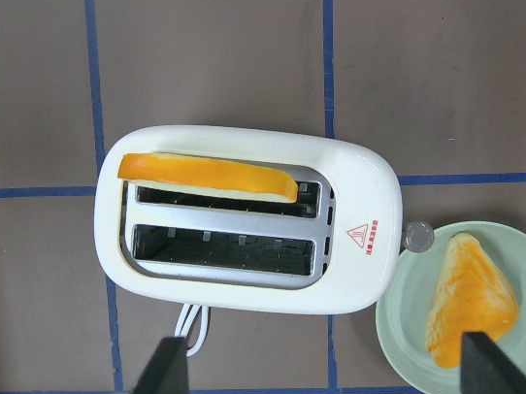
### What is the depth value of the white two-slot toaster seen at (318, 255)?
12.5 inches

